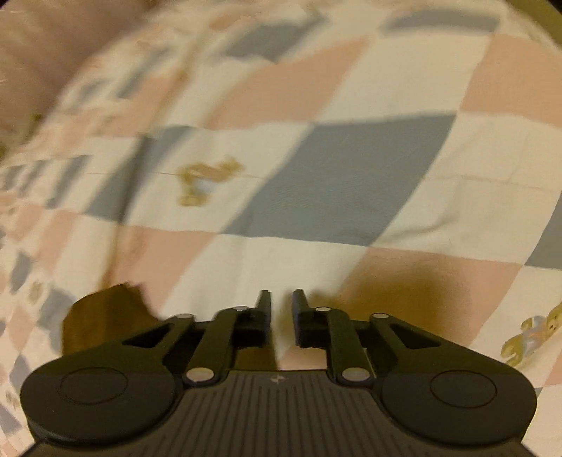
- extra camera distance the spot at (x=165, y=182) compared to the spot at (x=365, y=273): 83 mm
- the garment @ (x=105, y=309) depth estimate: 230 mm
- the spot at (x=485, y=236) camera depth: 161 mm
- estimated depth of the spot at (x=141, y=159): 302 mm
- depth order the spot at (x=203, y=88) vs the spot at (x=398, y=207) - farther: the spot at (x=203, y=88)
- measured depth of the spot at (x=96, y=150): 354 mm
